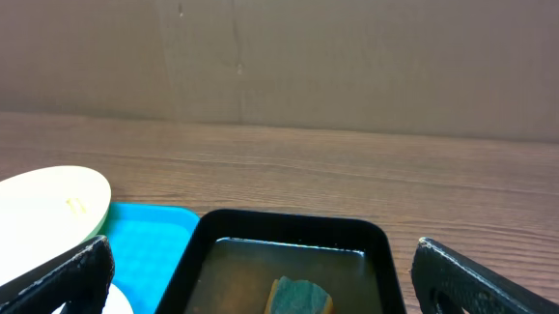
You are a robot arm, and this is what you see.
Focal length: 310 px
The sponge: does the gripper go up or down in its camera picture to point straight at it?
down
So how far away from us is the tray @ (251, 246) in this picture? Round it.
0.34 metres
How far is the white plate @ (30, 216) from my fingertips? Round it.
0.41 metres
